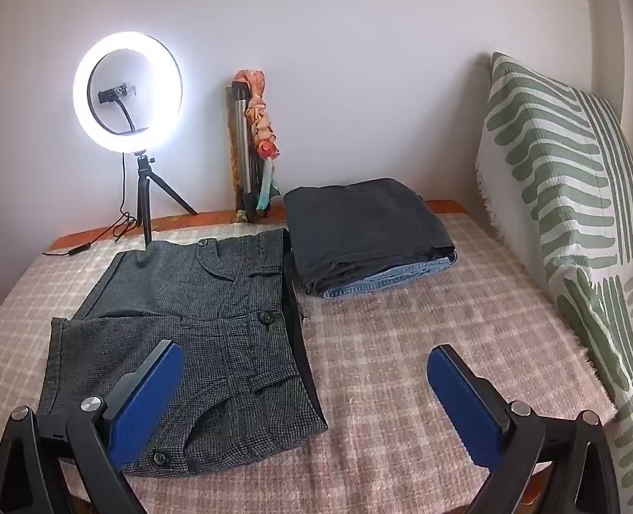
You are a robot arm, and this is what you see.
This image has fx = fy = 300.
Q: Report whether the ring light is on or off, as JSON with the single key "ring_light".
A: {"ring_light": "on"}
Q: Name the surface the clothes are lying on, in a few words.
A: A checked cloth cover
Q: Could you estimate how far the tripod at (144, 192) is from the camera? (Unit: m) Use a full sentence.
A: The image puts the tripod at (144, 192) at a depth of 0.555 m.
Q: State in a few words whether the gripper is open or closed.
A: Open
